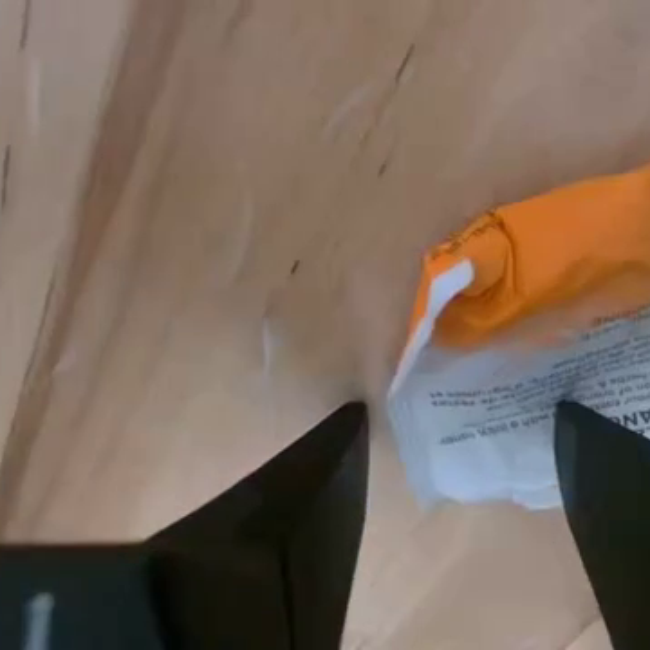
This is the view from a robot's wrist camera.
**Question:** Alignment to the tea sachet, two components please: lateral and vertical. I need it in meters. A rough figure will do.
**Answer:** Right 0.02 metres; up 0.02 metres

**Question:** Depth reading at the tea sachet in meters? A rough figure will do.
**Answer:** Around 0.09 metres

